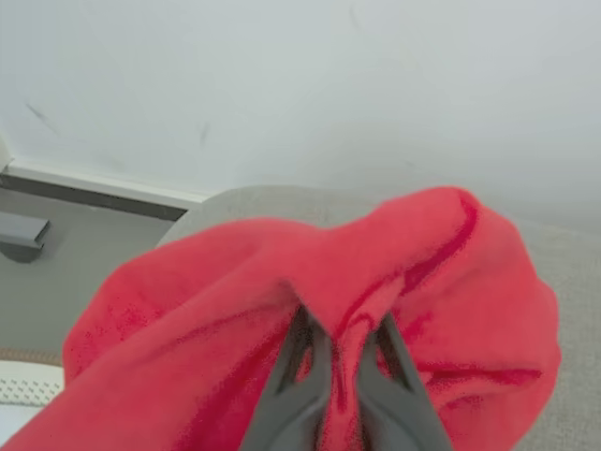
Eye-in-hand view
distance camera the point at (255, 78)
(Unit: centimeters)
61.0 centimeters.
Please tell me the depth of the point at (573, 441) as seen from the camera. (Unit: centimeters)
24.1 centimeters.
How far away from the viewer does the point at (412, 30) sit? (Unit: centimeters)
51.2 centimeters.
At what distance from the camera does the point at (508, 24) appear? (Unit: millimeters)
480 millimeters.
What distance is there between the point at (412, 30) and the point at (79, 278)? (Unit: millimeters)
552 millimeters.
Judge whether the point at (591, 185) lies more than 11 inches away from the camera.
Yes.
